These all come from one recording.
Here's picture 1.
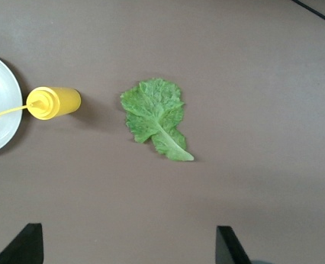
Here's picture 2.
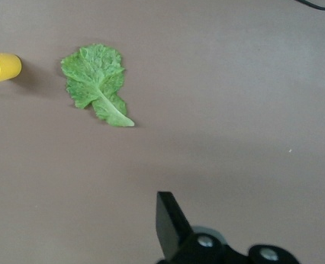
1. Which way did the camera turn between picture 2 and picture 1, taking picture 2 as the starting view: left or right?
Left.
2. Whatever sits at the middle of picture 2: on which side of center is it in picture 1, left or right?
Right.
